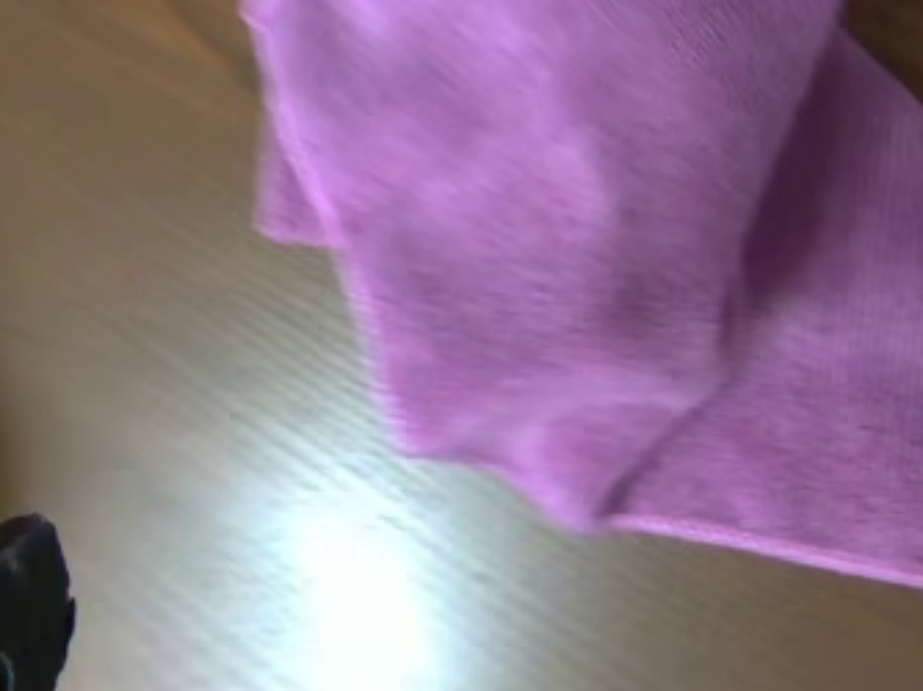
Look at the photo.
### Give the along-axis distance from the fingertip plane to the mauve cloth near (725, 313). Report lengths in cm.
10.5 cm

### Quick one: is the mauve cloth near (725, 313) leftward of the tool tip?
nope

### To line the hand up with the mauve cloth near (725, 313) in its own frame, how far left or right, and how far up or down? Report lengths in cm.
right by 5.2 cm, down by 2.3 cm

